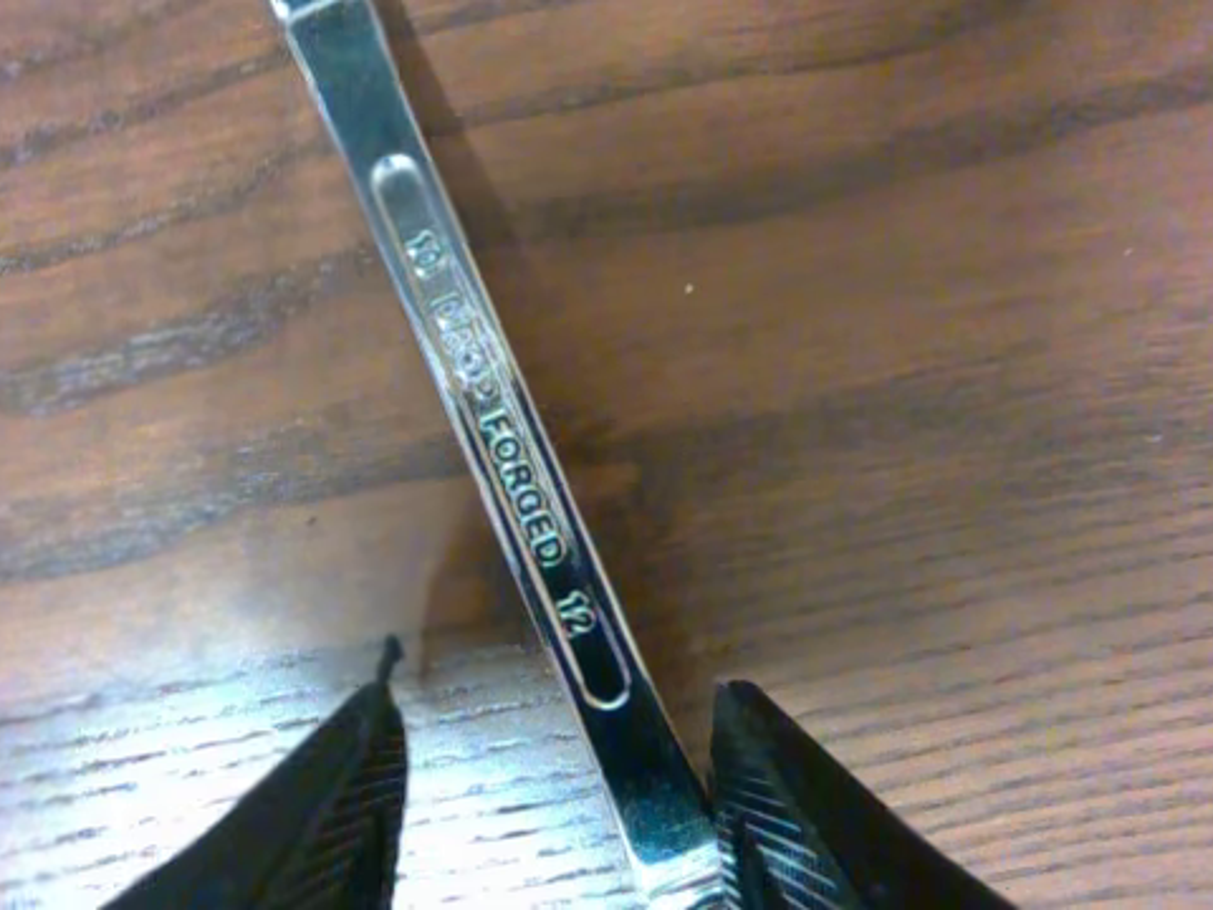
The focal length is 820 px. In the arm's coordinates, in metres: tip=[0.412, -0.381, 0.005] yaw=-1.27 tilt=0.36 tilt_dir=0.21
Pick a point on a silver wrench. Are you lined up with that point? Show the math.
Silver wrench: pixel (658, 794)
Spot straight below the gripper: (549, 713)
Gap right in the picture ≈ 0.014 m
Gap up in the picture ≈ -0.009 m
Picture right, in the arm's axes = (cos(yaw), sin(yaw)) = (cos(-1.27), sin(-1.27)) = (0.296, -0.955)
Picture up, in the arm's axes = (-sin(yaw), cos(yaw)) = (0.955, 0.296)
Move = gap right · picture right + gap up · picture up = 0.014 · (0.296, -0.955) + (-0.009) · (0.955, 0.296) = (-0.004, -0.016) m
Target = tip + move = (0.412, -0.381) + (-0.004, -0.016) = (0.408, -0.397) m
Distance to move = √((-0.004)² + (-0.016)²) = 0.016 m
Lined up (within 0.02 m)? 0.016 < 0.02, so yes
